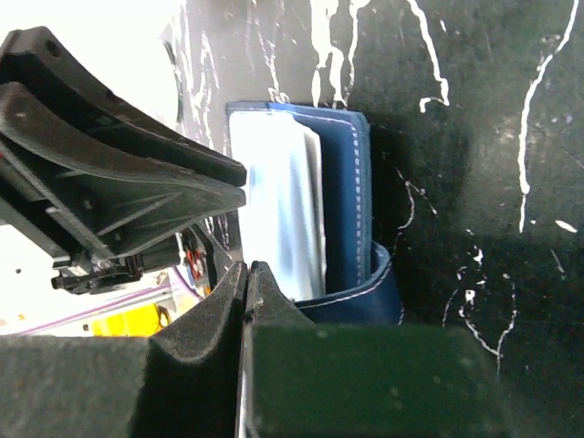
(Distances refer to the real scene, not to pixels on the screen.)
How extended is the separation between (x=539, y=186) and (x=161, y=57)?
1.262 ft

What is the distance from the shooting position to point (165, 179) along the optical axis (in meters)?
0.186

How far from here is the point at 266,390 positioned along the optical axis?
3.1cm

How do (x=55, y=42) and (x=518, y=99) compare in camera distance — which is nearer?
(x=518, y=99)

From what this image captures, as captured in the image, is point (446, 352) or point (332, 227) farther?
point (332, 227)

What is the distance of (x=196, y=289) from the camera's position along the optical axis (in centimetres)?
51.8

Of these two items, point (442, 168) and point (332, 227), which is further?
point (332, 227)

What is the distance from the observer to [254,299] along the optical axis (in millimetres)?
101

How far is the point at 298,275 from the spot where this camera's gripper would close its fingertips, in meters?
0.033

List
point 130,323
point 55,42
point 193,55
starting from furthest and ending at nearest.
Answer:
point 130,323 > point 193,55 > point 55,42

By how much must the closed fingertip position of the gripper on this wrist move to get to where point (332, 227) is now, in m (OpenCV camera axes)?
(0.032, -0.016, 0.001)

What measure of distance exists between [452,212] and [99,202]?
161 millimetres

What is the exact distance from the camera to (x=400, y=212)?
0.453ft

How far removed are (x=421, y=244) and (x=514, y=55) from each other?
0.061m

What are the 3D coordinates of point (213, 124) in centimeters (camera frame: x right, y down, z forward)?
(-6.0, -7.2, 29.8)

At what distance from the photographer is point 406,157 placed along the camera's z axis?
129 mm

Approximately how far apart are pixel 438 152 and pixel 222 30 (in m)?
0.179

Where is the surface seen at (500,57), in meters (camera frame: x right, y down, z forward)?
(0.049, -0.038, 0.095)

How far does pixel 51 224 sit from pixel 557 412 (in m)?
0.207

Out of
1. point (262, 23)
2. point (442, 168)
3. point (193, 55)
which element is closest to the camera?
point (442, 168)

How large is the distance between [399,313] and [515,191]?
0.054 m

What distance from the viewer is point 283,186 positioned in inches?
7.08

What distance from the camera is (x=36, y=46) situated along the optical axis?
0.523ft

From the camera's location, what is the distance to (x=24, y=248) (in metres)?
0.405

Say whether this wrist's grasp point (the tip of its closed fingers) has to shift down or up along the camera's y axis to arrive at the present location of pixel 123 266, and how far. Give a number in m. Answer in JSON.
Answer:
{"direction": "down", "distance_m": 0.034}

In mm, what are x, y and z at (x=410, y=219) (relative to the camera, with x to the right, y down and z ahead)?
(39, 0, 134)

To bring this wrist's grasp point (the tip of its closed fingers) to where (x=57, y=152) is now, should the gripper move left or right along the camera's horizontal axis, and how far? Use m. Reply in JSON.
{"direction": "left", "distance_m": 0.076}
